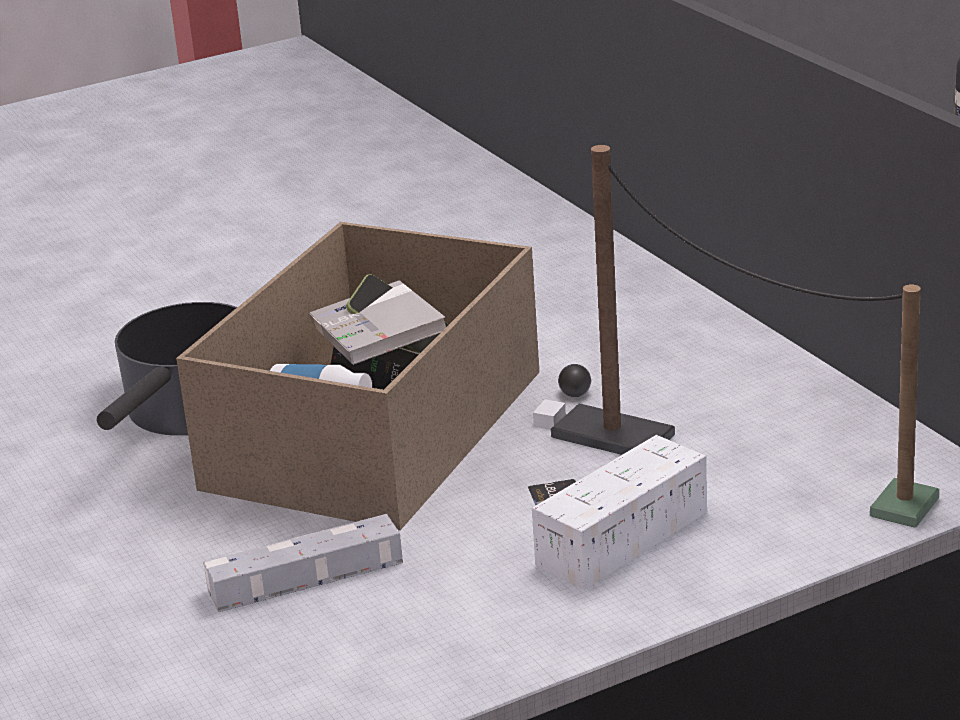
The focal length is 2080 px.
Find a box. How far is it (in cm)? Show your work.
Pixel: (303, 562)
Endpoints: (207, 587), (399, 536)
Size in the image = sqrt((399 - 207)^2 + (587 - 536)^2) = 199 px
Physical size ≈ 20.7 cm
Distance from the camera = focal length * physical size / size in the image = 2080 * 20.7 / 199 = 216.4 cm
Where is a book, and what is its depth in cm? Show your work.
Pixel: (378, 324)
Endpoints: (327, 339), (427, 303)
Size in the image = sqrt((427 - 327)^2 + (339 - 303)^2) = 106 px
Physical size ≈ 12.3 cm
Distance from the camera = focal length * physical size / size in the image = 2080 * 12.3 / 106 = 241.4 cm
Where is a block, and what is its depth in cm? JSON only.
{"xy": [548, 414], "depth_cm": 242.0}
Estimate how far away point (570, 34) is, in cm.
286.8
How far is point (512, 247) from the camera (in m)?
2.480
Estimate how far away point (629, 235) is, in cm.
287.8
